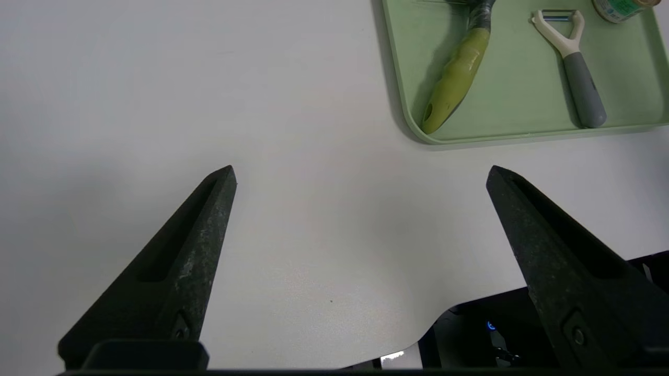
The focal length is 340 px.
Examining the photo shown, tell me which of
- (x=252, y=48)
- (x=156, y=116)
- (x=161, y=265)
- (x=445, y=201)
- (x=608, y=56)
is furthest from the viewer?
(x=608, y=56)

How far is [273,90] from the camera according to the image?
0.281m

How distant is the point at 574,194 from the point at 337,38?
29.2 cm

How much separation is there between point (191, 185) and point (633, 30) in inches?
21.73

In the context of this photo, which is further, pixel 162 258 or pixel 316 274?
pixel 316 274

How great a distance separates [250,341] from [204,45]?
0.765 feet

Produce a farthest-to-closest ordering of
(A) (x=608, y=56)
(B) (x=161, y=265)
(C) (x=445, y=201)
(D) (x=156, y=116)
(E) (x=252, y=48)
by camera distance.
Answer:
(A) (x=608, y=56)
(C) (x=445, y=201)
(E) (x=252, y=48)
(D) (x=156, y=116)
(B) (x=161, y=265)

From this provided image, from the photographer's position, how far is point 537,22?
374 millimetres

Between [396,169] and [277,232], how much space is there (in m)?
0.118

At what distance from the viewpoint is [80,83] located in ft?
0.795

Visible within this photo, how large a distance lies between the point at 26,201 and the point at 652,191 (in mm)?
596

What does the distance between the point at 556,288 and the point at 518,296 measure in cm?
28.3

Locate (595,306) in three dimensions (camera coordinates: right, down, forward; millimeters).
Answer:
(58, 26, 73)

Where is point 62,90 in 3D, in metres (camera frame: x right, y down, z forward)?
(-0.192, -0.068, 0.238)

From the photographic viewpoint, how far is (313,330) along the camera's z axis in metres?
0.259

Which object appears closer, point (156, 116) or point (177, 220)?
point (177, 220)

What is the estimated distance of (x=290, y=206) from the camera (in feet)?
0.884

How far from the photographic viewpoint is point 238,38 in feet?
0.917

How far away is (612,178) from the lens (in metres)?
0.371

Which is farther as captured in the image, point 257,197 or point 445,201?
point 445,201

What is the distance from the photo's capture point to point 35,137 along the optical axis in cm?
22.9

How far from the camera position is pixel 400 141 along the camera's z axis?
0.306 meters

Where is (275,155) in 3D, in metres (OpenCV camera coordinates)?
(-0.045, -0.024, 0.273)
